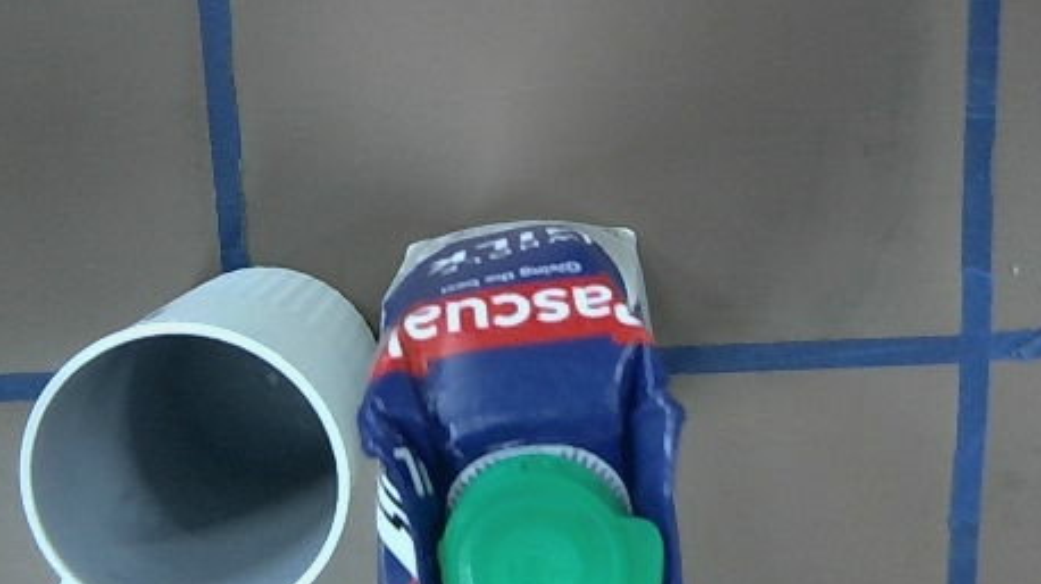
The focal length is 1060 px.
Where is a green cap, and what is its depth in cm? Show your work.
Pixel: (548, 564)
Opposite edges: (439, 556), (662, 556)
Span in pixels = 662 - 439 = 223 px
Physical span ~ 3.5 cm
Depth = focal length * physical span / span in pixels = 1060 * 3.5 / 223 = 16.6 cm
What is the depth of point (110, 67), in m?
0.342
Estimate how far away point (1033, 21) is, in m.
0.333
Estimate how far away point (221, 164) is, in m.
0.347
